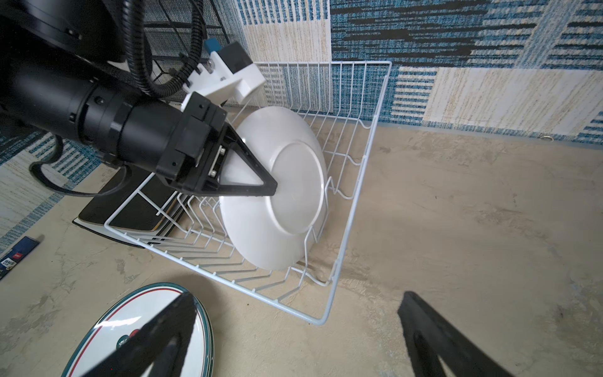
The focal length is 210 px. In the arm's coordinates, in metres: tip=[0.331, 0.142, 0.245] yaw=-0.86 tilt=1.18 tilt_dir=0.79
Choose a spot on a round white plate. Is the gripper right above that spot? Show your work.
Round white plate: pixel (283, 212)
Spot straight below the gripper: (328, 353)
Error right in the picture ≈ -0.034 m
Error up in the picture ≈ 0.119 m
Picture right, in the arm's axes = (cos(yaw), sin(yaw)) = (cos(-0.86), sin(-0.86)) = (0.652, -0.758)
Picture up, in the arm's axes = (-sin(yaw), cos(yaw)) = (0.758, 0.652)
Move = error right × picture right + error up × picture up = -0.034 × (0.652, -0.758) + 0.119 × (0.758, 0.652) = (0.068, 0.103) m
Target = tip + move = (0.331, 0.142) + (0.068, 0.103) = (0.399, 0.245) m
Distance to move = √(0.068² + 0.103²) = 0.123 m
Lined up (within 0.02 m)? 0.123 ≥ 0.02, so no
